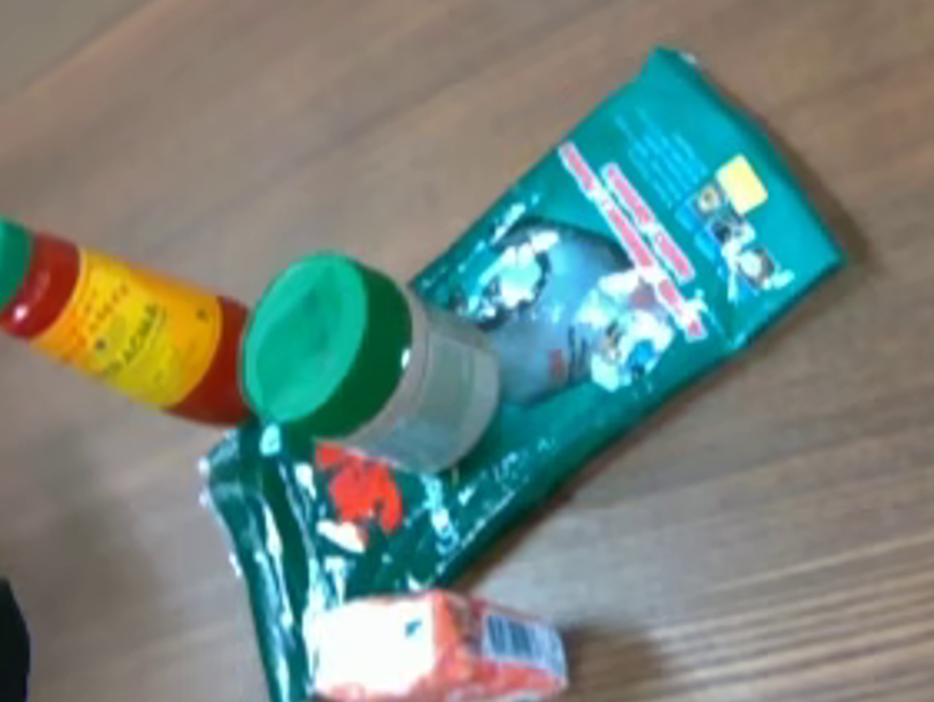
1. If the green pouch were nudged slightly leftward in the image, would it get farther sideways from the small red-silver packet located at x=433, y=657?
no
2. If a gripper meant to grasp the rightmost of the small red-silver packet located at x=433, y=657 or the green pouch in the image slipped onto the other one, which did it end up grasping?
the small red-silver packet
